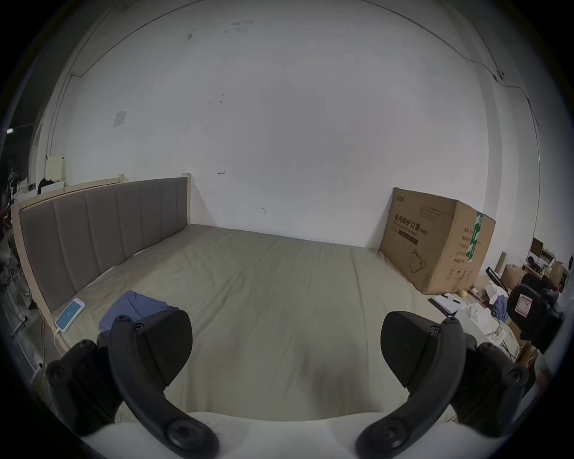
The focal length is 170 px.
Quick one: depth of the point at [387, 109]?
1) 196.2 centimetres
2) 90.4 centimetres
-> 2
How far is the point at [400, 204] from me, looking through this camera?
1) 100.2 centimetres
2) 149.6 centimetres
-> 1
Give me the range from the camera to the point at [362, 210].
1) 174.8 centimetres
2) 114.4 centimetres
3) 74.9 centimetres
4) 267.0 centimetres
-> 2
If I'm looking through this camera, how far away is the point at [434, 224]?
1) 141.4 centimetres
2) 65.2 centimetres
-> 2
